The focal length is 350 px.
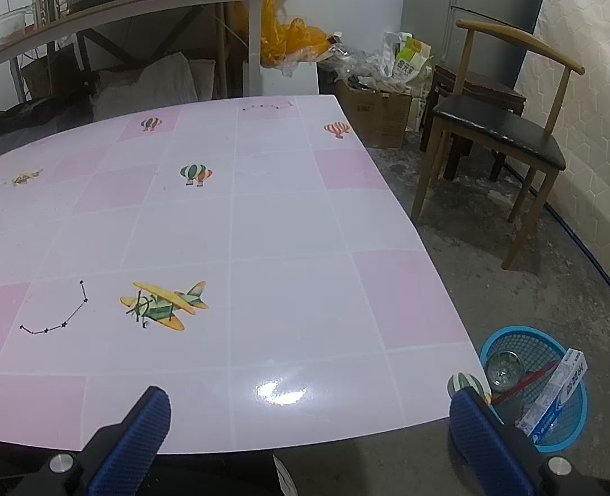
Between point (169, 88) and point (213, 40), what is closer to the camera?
point (169, 88)

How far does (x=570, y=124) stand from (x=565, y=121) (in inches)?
1.34

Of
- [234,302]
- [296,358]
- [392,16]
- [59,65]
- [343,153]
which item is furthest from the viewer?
[392,16]

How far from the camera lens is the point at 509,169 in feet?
4.927

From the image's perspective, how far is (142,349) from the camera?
20.4 centimetres

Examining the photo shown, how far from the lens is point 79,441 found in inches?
5.88

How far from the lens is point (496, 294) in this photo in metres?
0.901

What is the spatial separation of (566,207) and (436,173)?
0.617 metres

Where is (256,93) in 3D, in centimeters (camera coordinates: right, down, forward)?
(-13.2, -43.0, 89.0)

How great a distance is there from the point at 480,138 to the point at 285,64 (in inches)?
43.85

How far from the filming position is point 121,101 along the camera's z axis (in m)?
1.112

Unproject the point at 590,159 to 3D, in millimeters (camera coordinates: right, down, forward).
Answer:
(1146, -414, 1025)

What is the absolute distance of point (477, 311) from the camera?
2.788 ft

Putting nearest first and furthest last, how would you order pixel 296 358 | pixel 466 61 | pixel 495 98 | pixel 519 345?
pixel 296 358, pixel 519 345, pixel 466 61, pixel 495 98

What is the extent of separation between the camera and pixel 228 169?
383 millimetres

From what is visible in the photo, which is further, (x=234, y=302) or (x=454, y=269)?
(x=454, y=269)

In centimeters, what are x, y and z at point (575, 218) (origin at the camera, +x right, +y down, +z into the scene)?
(113.4, -17.1, 113.3)

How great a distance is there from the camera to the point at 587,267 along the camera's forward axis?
3.391ft

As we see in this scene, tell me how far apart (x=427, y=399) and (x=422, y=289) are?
0.307 feet

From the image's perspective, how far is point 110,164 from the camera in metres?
0.408

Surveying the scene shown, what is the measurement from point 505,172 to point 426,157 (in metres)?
0.834

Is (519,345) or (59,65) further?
(59,65)

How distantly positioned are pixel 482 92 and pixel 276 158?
112.8 cm
